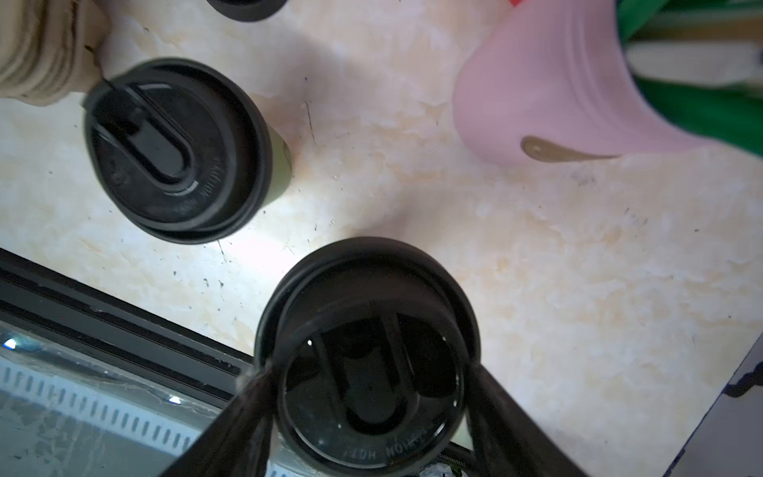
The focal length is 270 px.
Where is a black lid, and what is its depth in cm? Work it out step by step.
Position in the image: (179, 141)
Opposite edges: (103, 185), (260, 116)
Apparent size = √((260 - 103)² + (185 - 116)²) = 171 px
Real size ≈ 8.1 cm
Distance from the camera = focal length · real size / apparent size = 270 · 8.1 / 171 = 12.8 cm
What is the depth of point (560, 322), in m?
0.277
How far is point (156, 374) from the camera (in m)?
0.275
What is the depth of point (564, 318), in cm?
27.7
